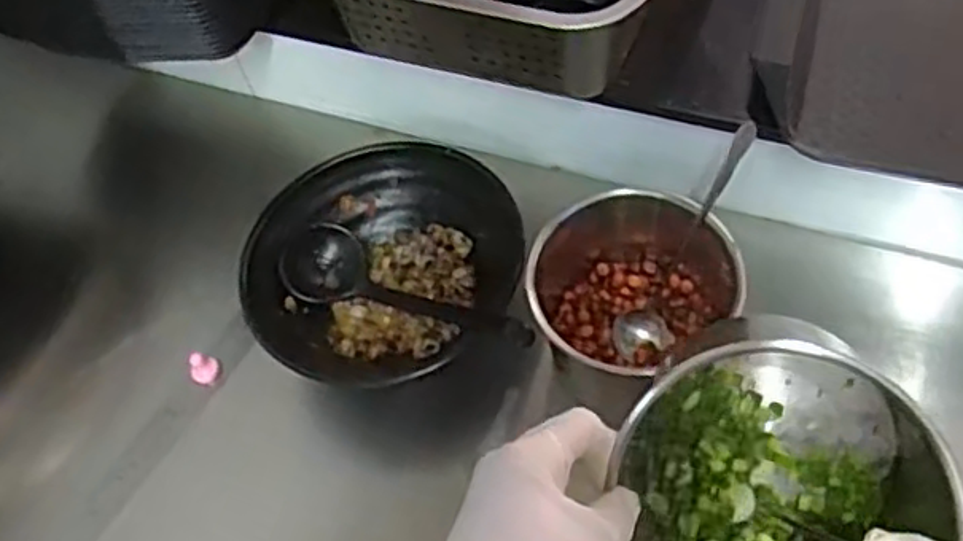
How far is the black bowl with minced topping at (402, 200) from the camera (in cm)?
63.9
